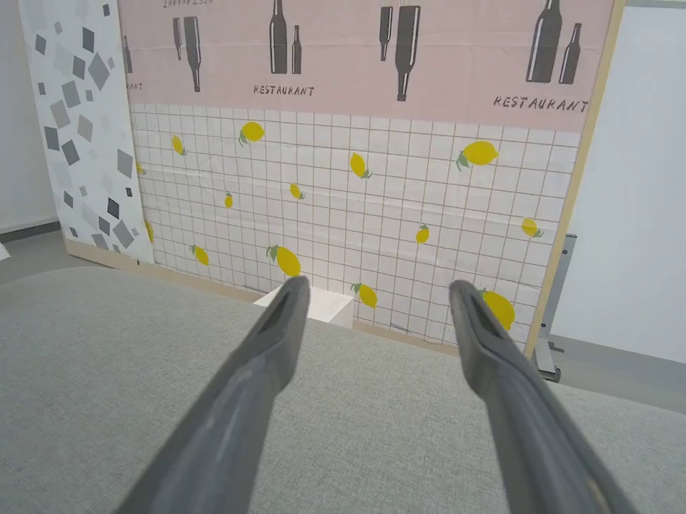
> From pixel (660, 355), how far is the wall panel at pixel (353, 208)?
35.1 in
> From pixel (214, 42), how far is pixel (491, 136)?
28.9 in
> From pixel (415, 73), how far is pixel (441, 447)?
28.3 in
